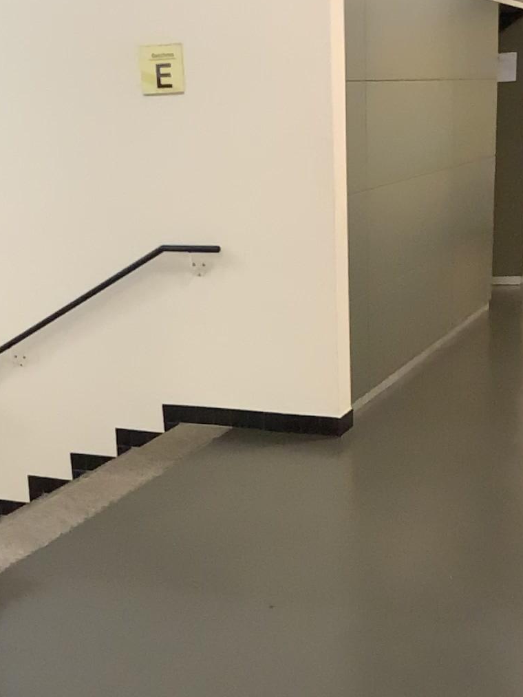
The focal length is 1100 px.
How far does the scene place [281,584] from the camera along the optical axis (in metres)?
3.58

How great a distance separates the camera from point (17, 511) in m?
4.36

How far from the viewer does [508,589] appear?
347cm

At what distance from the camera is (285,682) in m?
2.93

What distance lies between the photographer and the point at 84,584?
363cm

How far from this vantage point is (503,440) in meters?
4.98

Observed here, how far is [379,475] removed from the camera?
4.61m

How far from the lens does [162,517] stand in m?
4.25
